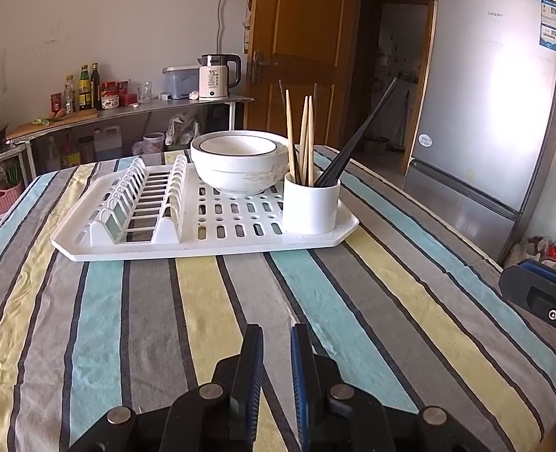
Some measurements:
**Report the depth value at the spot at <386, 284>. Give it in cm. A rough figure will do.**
~31 centimetres.

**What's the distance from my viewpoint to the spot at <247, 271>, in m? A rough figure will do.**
~0.31 metres.

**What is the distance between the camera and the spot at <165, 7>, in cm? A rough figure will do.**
~132 centimetres.

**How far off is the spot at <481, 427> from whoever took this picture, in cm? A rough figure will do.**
~16 centimetres.

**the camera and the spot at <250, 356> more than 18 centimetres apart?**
No.

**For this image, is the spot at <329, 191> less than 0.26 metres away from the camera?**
No.

